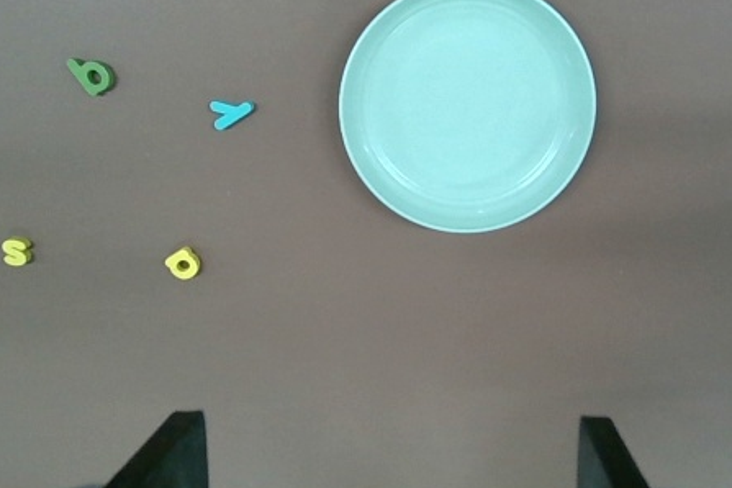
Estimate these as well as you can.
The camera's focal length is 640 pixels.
Q1. Would the jaws have to travel up or down in the wrist-cam image to be aimed directly at the blue plate near (470, 89)? Tell me briefly.
A1. Up, as the camera sees it.

Q2. side-to-side offset of the blue plate near (470, 89) from fingertips
Tell me briefly.
A2. Probably 1.5 inches right.

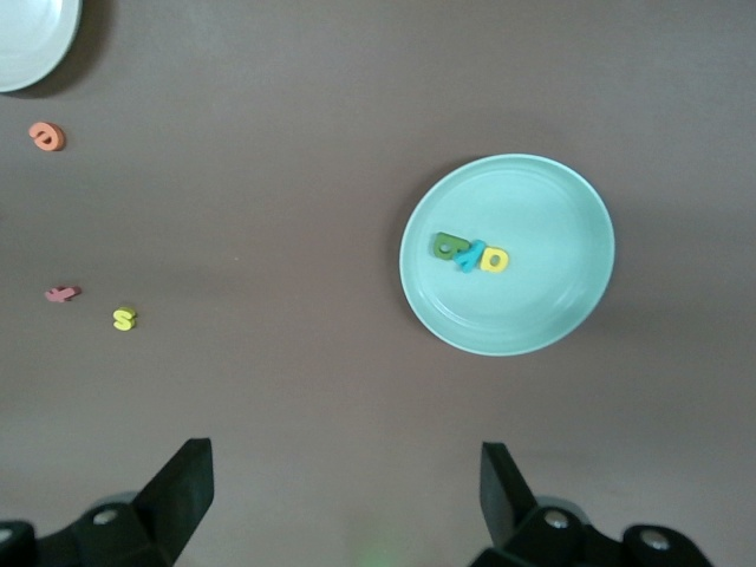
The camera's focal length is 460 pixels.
Q3. Would the jaws have to travel up or down in the wrist-cam image to be aimed directly at the blue plate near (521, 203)? Tell me briefly.
A3. Up, as the camera sees it.

Q4. side-to-side offset of the blue plate from fingertips
Tell me briefly.
A4. Probably 5.7 inches right.

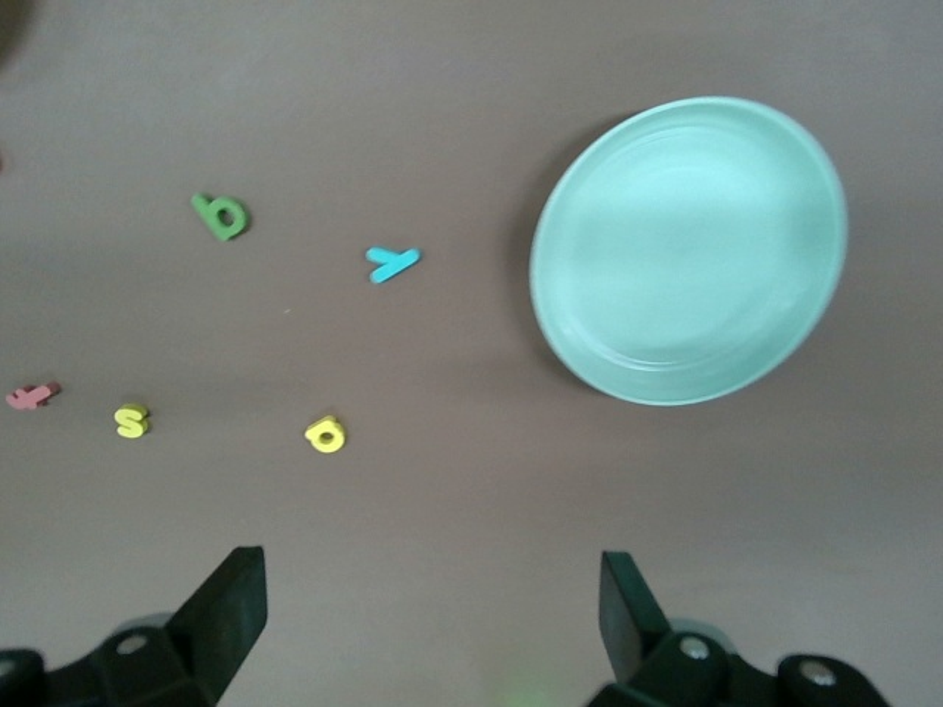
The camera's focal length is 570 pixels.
Q5. Would the jaws have to travel up or down in the wrist-cam image to be aimed directly at the blue plate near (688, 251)? Tell me briefly.
A5. Up, as the camera sees it.

Q6. side-to-side offset of the blue plate from fingertips
Tell me briefly.
A6. Probably 6.1 inches right.

